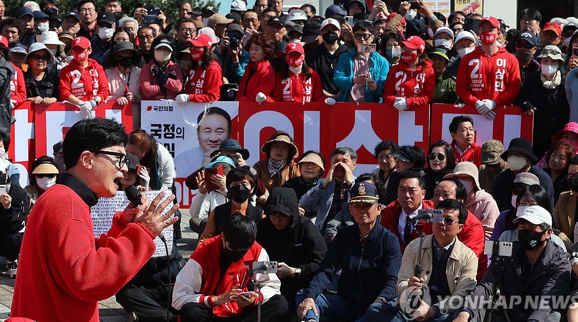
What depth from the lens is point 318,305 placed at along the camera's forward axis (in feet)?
23.5

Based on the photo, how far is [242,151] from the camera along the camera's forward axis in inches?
388

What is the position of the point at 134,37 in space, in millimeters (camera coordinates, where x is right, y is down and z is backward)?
(-2324, -1848, -12905)

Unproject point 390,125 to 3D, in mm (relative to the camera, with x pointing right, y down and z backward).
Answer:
(1239, -439, -10549)

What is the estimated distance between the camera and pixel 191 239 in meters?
9.99

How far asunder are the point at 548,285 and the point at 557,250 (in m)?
0.30

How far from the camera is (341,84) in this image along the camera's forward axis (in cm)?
1086

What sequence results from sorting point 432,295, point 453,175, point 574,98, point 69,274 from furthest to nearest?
point 574,98 > point 453,175 > point 432,295 > point 69,274

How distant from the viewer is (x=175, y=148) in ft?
35.9

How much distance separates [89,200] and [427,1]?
15.7 metres

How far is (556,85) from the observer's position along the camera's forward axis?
10.0 metres

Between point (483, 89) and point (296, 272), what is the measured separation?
3958 millimetres

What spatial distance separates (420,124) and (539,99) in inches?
55.6

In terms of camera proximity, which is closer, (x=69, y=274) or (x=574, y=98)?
(x=69, y=274)

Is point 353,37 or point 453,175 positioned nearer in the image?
point 453,175

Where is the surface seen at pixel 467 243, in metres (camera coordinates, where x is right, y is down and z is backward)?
(1.46, 0.67, -7.06)

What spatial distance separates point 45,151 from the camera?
423 inches

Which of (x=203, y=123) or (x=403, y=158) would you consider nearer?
(x=403, y=158)

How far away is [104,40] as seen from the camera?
513 inches

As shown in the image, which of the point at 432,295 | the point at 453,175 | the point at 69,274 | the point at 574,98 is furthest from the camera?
the point at 574,98

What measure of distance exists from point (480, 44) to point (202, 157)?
4004mm

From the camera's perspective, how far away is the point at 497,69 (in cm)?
1015

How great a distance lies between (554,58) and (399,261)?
4062 mm
